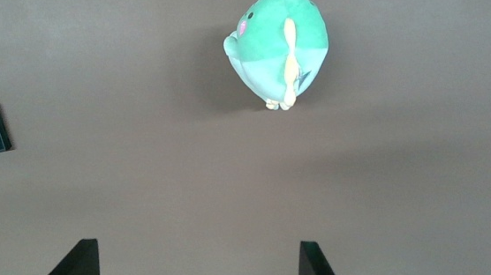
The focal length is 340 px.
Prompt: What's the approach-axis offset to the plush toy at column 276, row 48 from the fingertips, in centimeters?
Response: 21.3

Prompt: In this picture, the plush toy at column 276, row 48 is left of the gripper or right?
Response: right

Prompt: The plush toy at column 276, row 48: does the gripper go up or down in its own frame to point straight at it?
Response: up

